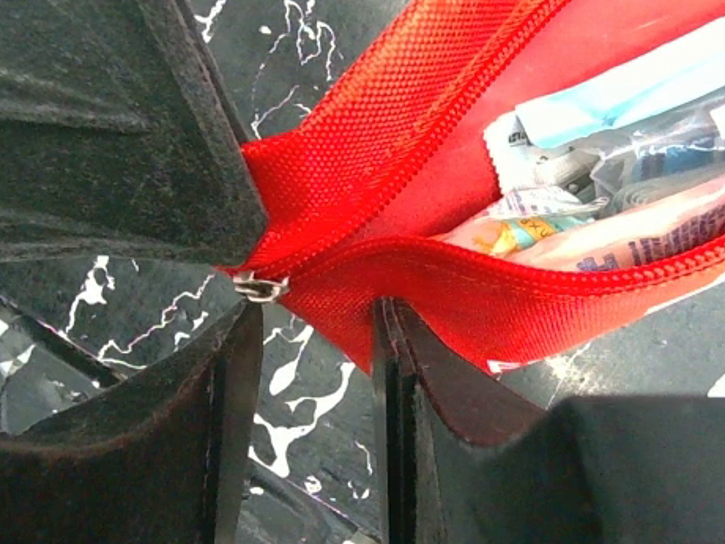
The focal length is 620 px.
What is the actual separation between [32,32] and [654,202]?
0.125 m

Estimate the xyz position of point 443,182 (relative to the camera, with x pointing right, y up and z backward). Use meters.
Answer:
(0.020, 0.022, -0.153)

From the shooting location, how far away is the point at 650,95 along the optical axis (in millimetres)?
143

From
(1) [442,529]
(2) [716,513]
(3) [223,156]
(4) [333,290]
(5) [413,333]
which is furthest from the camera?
(4) [333,290]

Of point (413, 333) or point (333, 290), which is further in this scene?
point (333, 290)

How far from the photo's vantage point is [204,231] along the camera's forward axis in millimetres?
104

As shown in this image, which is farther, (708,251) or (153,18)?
(708,251)

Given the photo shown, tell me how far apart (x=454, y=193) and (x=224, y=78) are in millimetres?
98

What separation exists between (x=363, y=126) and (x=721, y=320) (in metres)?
0.153

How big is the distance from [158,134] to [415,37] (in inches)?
1.84

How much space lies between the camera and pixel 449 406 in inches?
3.19

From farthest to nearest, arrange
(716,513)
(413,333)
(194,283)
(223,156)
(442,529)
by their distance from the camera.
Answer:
(194,283)
(413,333)
(223,156)
(442,529)
(716,513)

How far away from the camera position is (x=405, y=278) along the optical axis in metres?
0.132

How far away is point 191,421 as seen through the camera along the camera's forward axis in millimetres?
83

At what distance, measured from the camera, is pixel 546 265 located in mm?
139

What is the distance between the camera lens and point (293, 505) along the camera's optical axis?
9.37 inches

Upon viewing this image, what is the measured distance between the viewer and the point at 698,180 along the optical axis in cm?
13.7

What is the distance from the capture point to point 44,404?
246 millimetres

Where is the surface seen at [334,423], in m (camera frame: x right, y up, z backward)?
(-0.010, -0.054, -0.227)

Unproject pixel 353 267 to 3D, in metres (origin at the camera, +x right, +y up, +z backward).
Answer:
(-0.002, 0.001, -0.131)

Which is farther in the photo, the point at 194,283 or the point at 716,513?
the point at 194,283

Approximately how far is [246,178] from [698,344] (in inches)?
6.62
